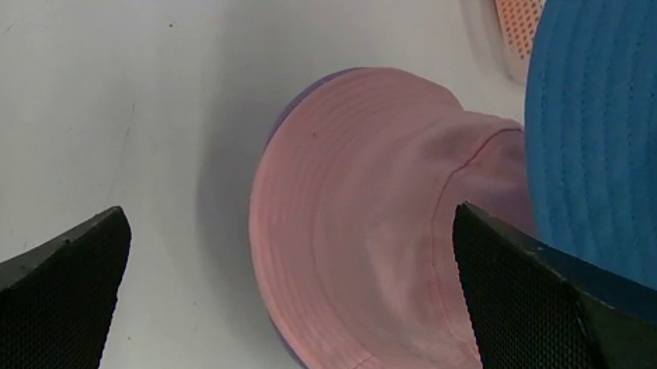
(1) A time-of-flight sensor at the camera times light round trips. Which gives the shorter round trip: the blue hat located at column 632, row 111 or the pink brim?
Solution: The blue hat
(2) If I drag the blue hat located at column 632, row 111 straight toward the pink brim, which way does it move in the image, right or left?
Solution: Left
(3) Swiping on a touchscreen showing this image from the blue hat located at column 632, row 111 straight over to the pink brim, would the swipe go left or right?
Solution: Left
(4) Rebuilding this photo as paper cutout layers, should the pink fabric hat located at column 367, row 170 be placed behind the blue hat located at column 632, row 111?
Solution: Yes
(5) From the camera's view, to sweep the pink fabric hat located at column 367, row 170 away from the gripper, do you sweep to the left?
Solution: No
